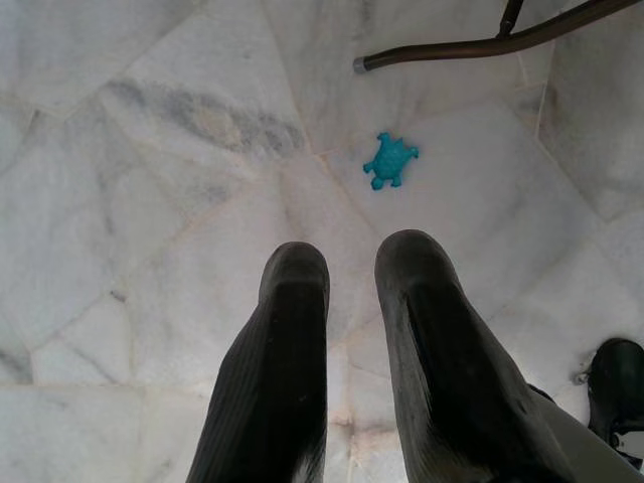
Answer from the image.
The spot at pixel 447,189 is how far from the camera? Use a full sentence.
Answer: The spot at pixel 447,189 appears at a camera distance of 673 millimetres.
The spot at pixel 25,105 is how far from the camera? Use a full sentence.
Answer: The spot at pixel 25,105 appears at a camera distance of 839 millimetres.
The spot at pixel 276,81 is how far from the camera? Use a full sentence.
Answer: The spot at pixel 276,81 appears at a camera distance of 733 millimetres.
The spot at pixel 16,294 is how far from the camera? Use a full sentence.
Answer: The spot at pixel 16,294 appears at a camera distance of 814 millimetres.
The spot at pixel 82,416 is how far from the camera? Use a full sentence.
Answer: The spot at pixel 82,416 appears at a camera distance of 784 millimetres.
